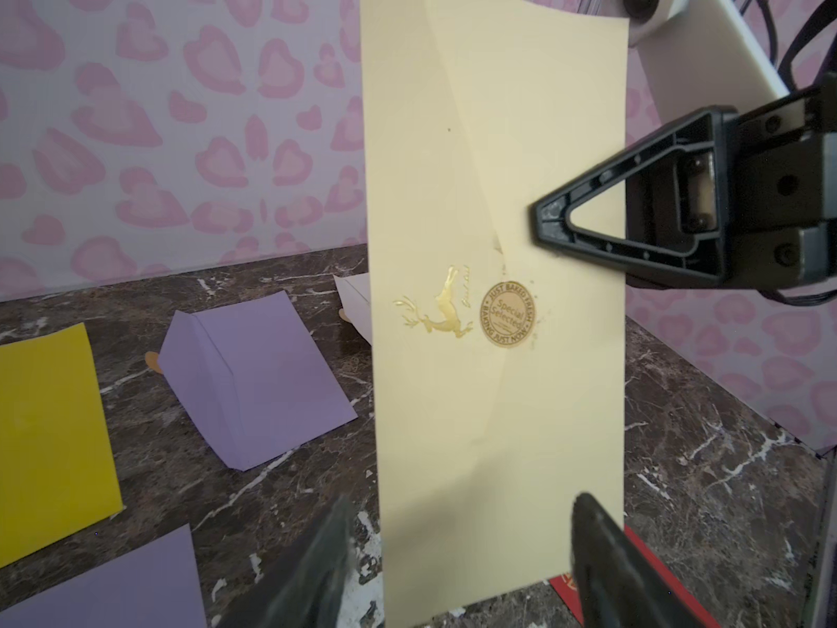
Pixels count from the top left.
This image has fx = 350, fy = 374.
**Question:** If y coordinates were measured upward from the bottom edge of the photo, which of the gold seal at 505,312 or the purple envelope at 138,592 would have the smaller y?
**Answer:** the purple envelope

**Question:** With one ping from a sonar on the camera, would it pick up the echo off the purple envelope at 138,592 before the one off the lavender envelope at 250,378?
**Answer:** yes

**Question:** If the lavender envelope at 250,378 were moved to exactly where the gold seal is, would it look bigger in the photo?
**Answer:** yes

**Question:** Compared with the purple envelope at 138,592, does the gold seal need the focus ring turned more toward infinity?
**Answer:** no

**Question:** For a loop over y counting down from height-1 in top-left-origin pixel coordinates, which is reached first, the gold seal or the purple envelope at 138,592?
**Answer:** the purple envelope

**Question:** Suppose someone rolled the lavender envelope at 250,378 directly at the gold seal. Would it head toward the right or left of the photo?
**Answer:** right

